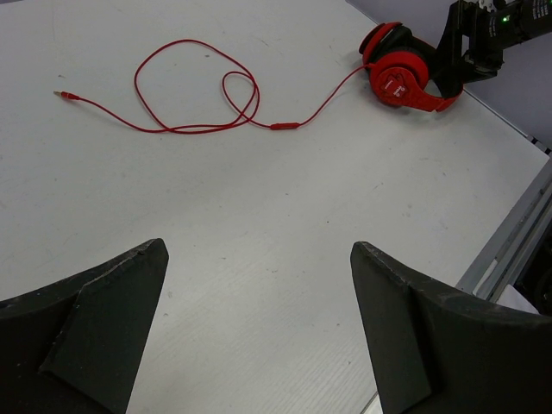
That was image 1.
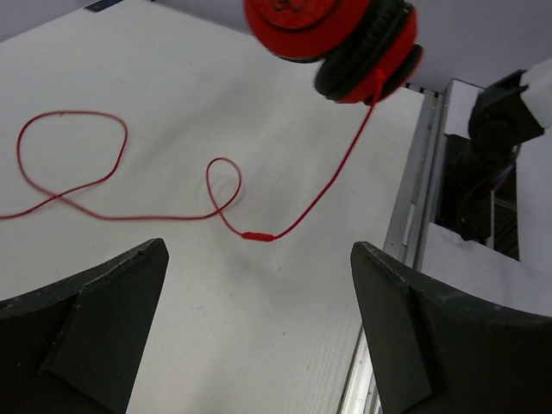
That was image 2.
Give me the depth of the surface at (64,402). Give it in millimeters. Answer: 81mm
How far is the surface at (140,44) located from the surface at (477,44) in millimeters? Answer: 624mm
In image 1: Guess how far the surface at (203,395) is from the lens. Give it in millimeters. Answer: 296mm
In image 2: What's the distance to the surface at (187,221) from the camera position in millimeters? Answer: 403mm
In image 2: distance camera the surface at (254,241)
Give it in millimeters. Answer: 396mm
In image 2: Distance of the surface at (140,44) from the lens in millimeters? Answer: 631mm
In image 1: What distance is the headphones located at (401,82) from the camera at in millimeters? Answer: 511mm
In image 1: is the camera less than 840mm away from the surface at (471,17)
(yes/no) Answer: yes
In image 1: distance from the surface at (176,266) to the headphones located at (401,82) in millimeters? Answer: 421mm
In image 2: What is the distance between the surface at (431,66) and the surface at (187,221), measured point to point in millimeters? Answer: 578mm
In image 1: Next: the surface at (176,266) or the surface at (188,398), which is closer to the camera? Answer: the surface at (188,398)
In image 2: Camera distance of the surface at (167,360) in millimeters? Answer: 308mm
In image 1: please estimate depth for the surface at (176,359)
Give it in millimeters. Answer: 306mm
